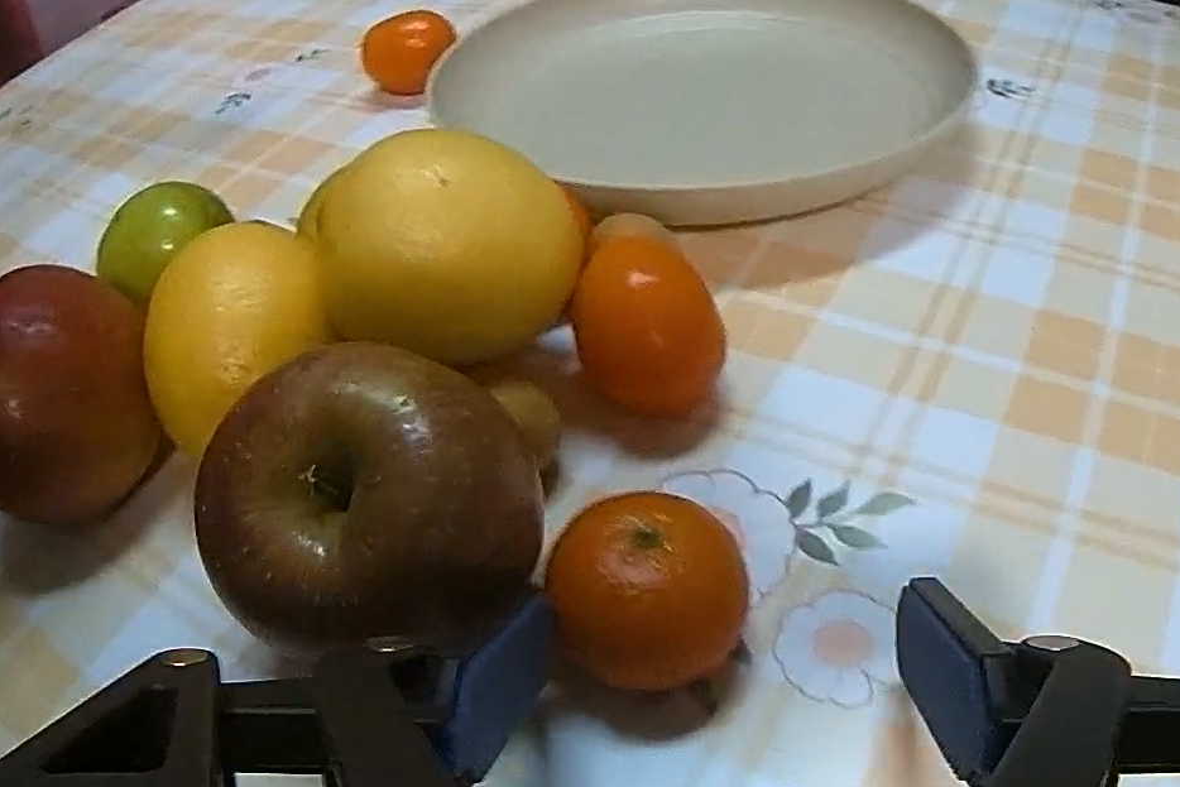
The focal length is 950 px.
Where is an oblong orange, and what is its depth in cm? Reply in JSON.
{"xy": [648, 324], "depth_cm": 20.9}
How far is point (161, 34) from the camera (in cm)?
46.6
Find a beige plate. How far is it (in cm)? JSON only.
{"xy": [705, 90], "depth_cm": 34.6}
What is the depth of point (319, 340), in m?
0.20
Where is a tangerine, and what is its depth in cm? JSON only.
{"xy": [648, 589], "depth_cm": 13.7}
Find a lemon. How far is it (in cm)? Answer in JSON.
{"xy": [231, 330], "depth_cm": 18.7}
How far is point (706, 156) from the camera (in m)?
0.31
